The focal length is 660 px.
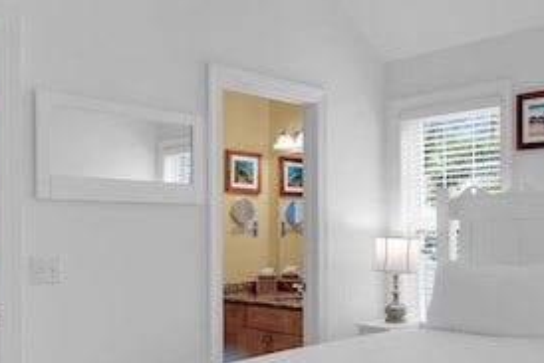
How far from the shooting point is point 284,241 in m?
5.82

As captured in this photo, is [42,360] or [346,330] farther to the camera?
[346,330]

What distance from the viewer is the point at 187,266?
10.8 ft

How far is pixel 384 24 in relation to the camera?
4.17m

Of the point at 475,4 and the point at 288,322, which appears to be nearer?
the point at 475,4

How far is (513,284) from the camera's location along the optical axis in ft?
9.19

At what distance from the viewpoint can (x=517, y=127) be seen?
3.62 m

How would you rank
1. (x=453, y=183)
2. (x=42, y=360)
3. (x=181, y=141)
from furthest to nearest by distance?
(x=453, y=183)
(x=181, y=141)
(x=42, y=360)

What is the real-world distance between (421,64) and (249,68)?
1.22 meters

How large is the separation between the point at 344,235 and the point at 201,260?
1.08m

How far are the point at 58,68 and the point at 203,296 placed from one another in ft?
3.99

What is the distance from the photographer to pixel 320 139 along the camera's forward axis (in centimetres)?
400

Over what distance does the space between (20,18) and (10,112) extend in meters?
0.37

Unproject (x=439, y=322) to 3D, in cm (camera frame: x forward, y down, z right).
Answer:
(297, 66, 79)

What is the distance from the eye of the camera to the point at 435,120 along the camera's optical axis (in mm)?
4127

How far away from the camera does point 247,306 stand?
4.78 m

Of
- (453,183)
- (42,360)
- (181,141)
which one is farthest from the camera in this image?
(453,183)

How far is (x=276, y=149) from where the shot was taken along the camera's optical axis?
5.86 metres

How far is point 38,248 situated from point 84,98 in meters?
0.65

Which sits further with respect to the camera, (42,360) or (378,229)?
(378,229)

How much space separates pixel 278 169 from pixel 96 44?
2.98 metres

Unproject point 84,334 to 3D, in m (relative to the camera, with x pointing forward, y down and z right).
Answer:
(2.92, 0.66, -0.78)

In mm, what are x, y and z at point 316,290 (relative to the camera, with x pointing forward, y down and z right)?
(3943, 663, 277)
